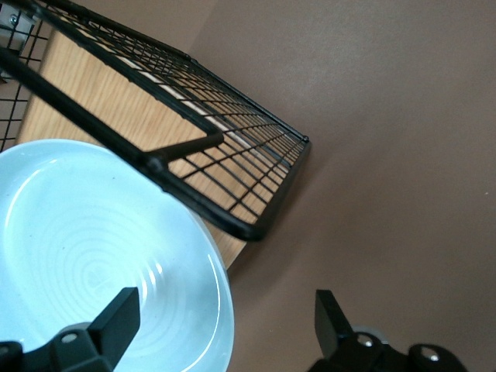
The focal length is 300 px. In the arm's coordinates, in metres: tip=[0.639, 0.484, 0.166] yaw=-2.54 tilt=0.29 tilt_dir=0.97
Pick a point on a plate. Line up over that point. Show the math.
Plate: at (90, 230)
Where the gripper would land: (230, 296)
Offset right in the picture ~ -0.087 m
Offset up in the picture ~ 0.031 m
Picture right, in the arm's axes = (cos(yaw), sin(yaw)) = (cos(-2.54), sin(-2.54)) = (-0.824, -0.566)
Picture up, in the arm's axes = (-sin(yaw), cos(yaw)) = (0.566, -0.824)
Move = offset right * picture right + offset up * picture up = -0.087 * (-0.824, -0.566) + 0.031 * (0.566, -0.824) = (0.089, 0.024) m
Goal = tip + move = (0.639, 0.484) + (0.089, 0.024) = (0.728, 0.508) m
Distance to move = sqrt(0.089**2 + 0.024**2) = 0.092 m
Lined up before moving (within 0.02 m)? 0.092 >= 0.02, so no
